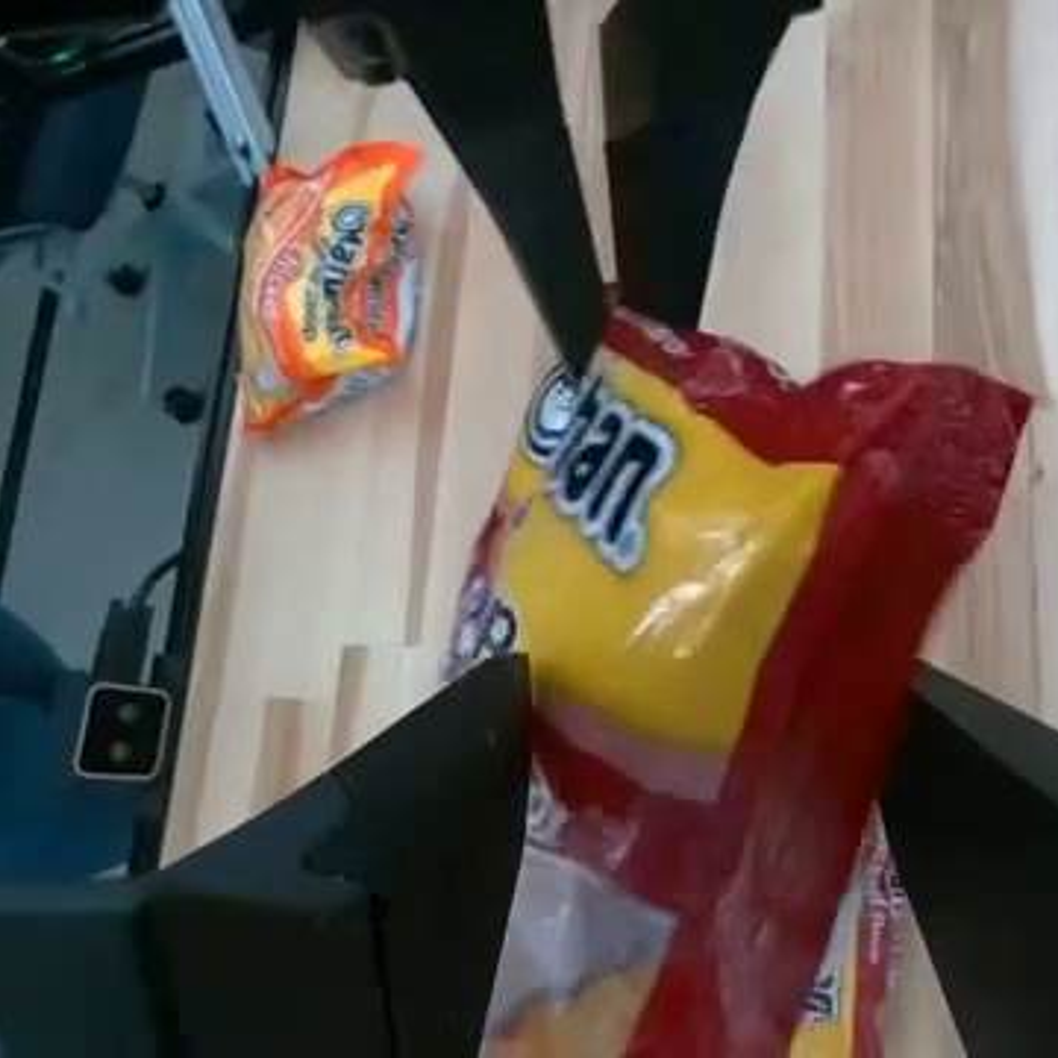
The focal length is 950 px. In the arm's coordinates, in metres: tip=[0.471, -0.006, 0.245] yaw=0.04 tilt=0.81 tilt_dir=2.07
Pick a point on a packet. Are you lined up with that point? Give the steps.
Packet: pixel (736, 636)
Going straight down, the gripper lands at: (704, 694)
Offset right in the image ≈ 0.009 m
Offset up in the image ≈ 0.002 m
Image right, in the arm's axes = (cos(yaw), sin(yaw)) = (cos(0.04), sin(0.04)) = (0.999, 0.040)
Image up, in the arm's axes = (-sin(yaw), cos(yaw)) = (-0.040, 0.999)
Move = offset right · image right + offset up · image up = 0.009 · (0.999, 0.040) + 0.002 · (-0.040, 0.999) = (0.009, 0.002) m
New position = tip + move = (0.471, -0.006) + (0.009, 0.002) = (0.480, -0.004) m
Length of the move = √(0.009² + 0.002²) = 0.009 m
Lined up (within 0.02 m)? 0.009 < 0.02, so yes
